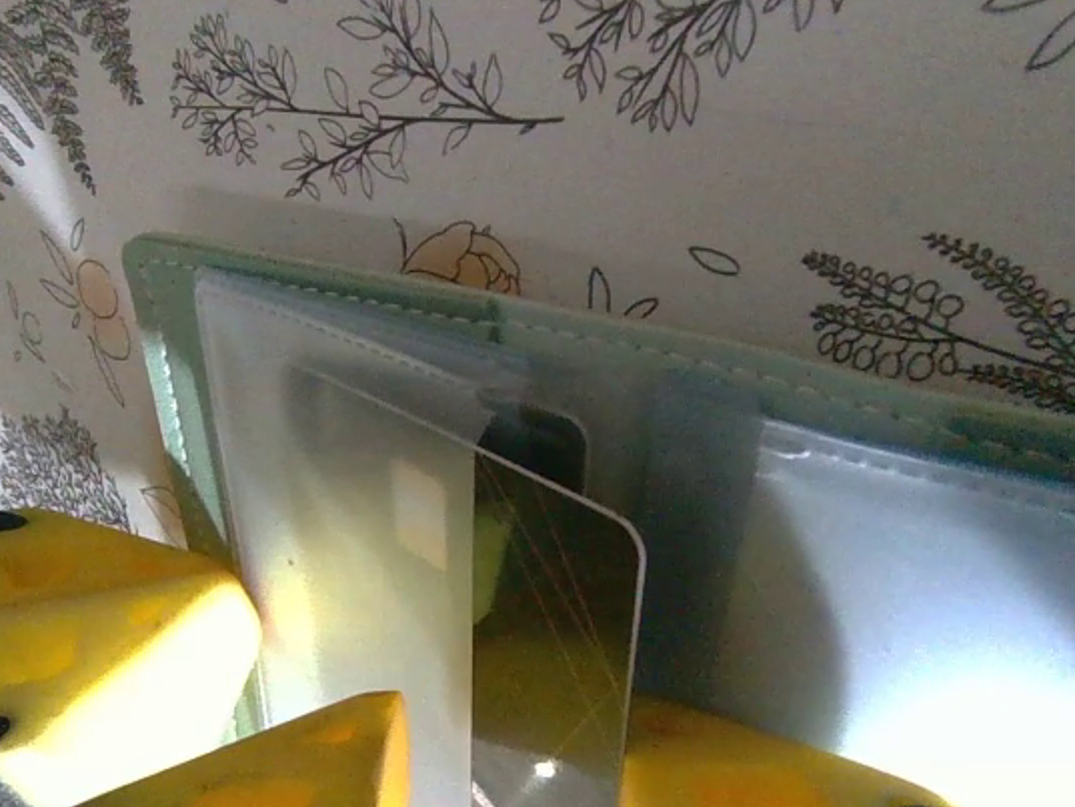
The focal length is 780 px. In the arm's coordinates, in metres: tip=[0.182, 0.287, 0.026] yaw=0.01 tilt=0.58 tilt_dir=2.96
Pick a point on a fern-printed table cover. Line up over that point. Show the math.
Fern-printed table cover: at (839, 157)
Spot straight below the gripper: (500, 727)
Error right in the image ≈ 0.029 m
Error up in the image ≈ 0.064 m
Image right, in the arm's axes = (cos(yaw), sin(yaw)) = (cos(0.01), sin(0.01)) = (1.000, 0.010)
Image up, in the arm's axes = (-sin(yaw), cos(yaw)) = (-0.010, 1.000)
Move = error right * image right + error up * image up = 0.029 * (1.000, 0.010) + 0.064 * (-0.010, 1.000) = (0.028, 0.064) m
New position = tip + move = (0.182, 0.287) + (0.028, 0.064) = (0.210, 0.351) m
Distance to move = sqrt(0.028^2 + 0.064^2) = 0.070 m
Lined up before moving (within 0.02 m)? 0.070 >= 0.02, so no
